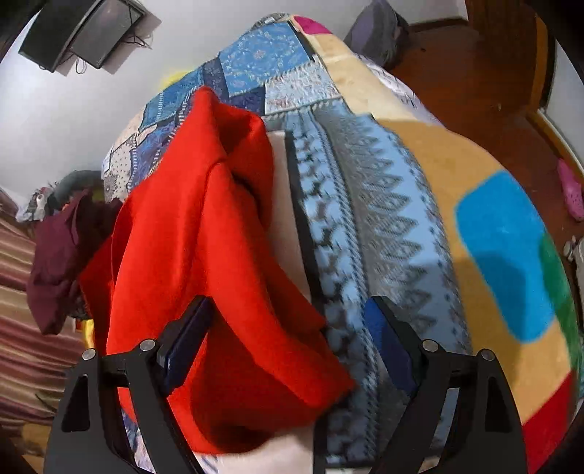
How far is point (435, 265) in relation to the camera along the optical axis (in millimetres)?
101

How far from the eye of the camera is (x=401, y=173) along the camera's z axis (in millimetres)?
124

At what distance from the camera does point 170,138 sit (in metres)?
0.372

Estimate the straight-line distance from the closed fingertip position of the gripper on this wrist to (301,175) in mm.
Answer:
82

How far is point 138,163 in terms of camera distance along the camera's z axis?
46.3 cm

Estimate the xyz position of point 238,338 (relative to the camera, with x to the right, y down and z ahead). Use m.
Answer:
(-0.022, 0.045, 0.097)

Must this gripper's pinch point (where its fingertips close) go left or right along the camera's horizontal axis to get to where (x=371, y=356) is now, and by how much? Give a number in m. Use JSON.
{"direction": "right", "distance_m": 0.043}

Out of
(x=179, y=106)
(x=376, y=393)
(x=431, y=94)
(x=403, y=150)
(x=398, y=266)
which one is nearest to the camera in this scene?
(x=376, y=393)

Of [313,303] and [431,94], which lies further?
[431,94]

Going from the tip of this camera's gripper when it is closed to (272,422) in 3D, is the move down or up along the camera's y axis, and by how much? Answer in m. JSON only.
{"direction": "down", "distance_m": 0.055}

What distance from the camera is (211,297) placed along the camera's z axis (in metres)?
0.106

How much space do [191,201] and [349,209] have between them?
0.090 metres

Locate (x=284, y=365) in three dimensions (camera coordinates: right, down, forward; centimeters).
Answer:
(0.0, 5.3, 8.6)

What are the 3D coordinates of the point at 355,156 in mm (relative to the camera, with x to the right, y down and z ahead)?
(48, -59, 142)

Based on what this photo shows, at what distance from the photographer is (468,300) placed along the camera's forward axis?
0.090 metres

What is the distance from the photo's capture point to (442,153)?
12.7 cm

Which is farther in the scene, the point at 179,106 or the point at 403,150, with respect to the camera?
the point at 179,106

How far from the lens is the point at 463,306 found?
9.0 cm

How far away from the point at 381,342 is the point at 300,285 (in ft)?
0.182

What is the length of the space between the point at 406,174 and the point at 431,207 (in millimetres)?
27

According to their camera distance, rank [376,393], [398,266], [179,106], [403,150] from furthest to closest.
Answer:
[179,106] > [403,150] > [398,266] > [376,393]

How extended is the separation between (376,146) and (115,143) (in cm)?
73.1

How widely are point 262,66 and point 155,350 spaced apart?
523 mm

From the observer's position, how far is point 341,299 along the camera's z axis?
0.374 feet

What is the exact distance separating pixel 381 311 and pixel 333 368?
36 mm

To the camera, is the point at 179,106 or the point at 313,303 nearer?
the point at 313,303

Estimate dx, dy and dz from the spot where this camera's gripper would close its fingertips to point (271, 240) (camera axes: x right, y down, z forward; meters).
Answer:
(-0.009, -0.037, 0.005)
